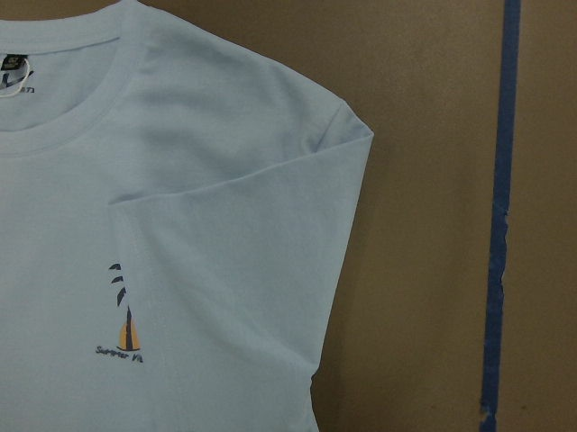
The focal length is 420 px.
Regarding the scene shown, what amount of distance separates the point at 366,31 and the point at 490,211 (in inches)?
5.58

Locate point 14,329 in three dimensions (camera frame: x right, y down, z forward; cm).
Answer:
(-19.3, 8.1, 29.2)

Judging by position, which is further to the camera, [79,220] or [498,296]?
[79,220]

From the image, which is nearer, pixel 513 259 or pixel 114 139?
pixel 513 259

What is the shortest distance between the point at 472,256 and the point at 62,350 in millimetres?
282

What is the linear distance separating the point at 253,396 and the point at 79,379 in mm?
122

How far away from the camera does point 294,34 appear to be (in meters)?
0.279

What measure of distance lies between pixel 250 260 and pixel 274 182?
0.179ft

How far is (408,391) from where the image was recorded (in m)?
0.265

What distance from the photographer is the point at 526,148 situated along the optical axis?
0.857 ft

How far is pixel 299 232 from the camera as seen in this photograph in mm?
274

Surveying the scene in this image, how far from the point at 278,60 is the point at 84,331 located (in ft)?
0.747

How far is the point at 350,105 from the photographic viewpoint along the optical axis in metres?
0.274

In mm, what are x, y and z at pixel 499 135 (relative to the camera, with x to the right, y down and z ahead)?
(133, -50, 263)

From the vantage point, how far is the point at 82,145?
29.1 cm

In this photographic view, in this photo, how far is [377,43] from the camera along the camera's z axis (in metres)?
0.273

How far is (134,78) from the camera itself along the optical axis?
0.944 feet

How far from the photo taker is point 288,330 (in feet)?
0.898

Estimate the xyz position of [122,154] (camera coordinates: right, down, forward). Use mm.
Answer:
(-116, -42, 288)

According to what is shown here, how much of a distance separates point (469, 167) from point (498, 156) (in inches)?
0.75
